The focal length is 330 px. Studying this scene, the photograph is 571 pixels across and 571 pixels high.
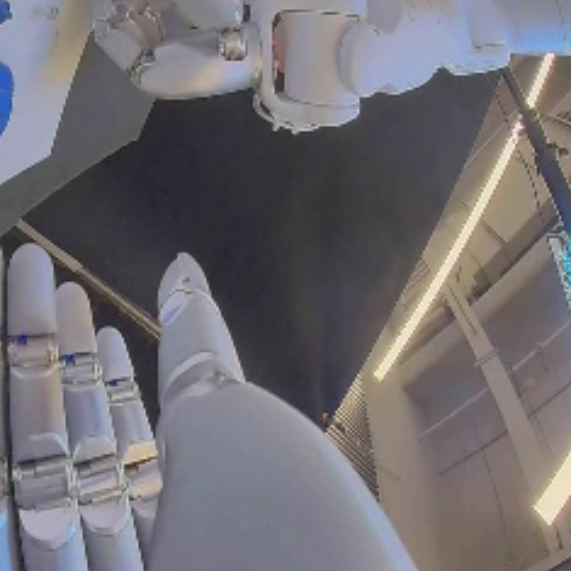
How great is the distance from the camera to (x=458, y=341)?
2.92m

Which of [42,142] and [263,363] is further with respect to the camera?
[263,363]

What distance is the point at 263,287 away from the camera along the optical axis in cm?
122.8

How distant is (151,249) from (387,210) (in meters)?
0.90

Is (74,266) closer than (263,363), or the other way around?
(74,266)

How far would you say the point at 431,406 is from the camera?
9.457ft

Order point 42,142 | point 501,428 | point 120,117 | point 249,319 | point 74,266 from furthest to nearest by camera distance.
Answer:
point 501,428 > point 249,319 > point 74,266 > point 120,117 > point 42,142

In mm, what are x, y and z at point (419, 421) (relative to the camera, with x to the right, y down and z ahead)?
(1319, 959, 2957)

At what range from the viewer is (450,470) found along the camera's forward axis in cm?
258.1

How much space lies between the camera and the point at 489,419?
100.20 inches

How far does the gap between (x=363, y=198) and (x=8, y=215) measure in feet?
3.83

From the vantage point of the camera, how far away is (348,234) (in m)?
1.29

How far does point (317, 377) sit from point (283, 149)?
2.452ft

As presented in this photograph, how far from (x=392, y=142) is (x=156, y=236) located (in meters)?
0.92

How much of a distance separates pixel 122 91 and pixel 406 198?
44.69 inches

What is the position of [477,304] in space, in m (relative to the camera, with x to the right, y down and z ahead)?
(1.896, 0.049, 3.061)

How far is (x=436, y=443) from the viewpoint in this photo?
2.74 metres

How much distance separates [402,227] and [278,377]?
2.349 feet

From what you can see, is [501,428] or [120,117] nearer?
[120,117]

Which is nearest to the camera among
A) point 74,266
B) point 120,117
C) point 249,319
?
point 120,117

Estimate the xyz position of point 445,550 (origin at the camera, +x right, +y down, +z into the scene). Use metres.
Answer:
(1.406, 1.572, 2.166)

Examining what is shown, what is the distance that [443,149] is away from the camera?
4.444 feet

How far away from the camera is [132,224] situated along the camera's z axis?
1024 millimetres
